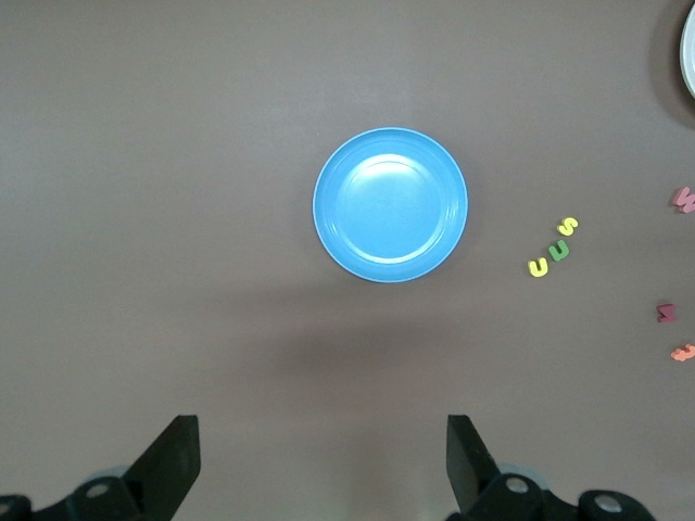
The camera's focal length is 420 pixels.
Give me the width of the blue plate at (391, 205), please. Answer in meters. Answer: Around 0.200 m
Looking at this photo, what's the depth of the blue plate at (391, 205) in meters? Answer: Around 0.555 m
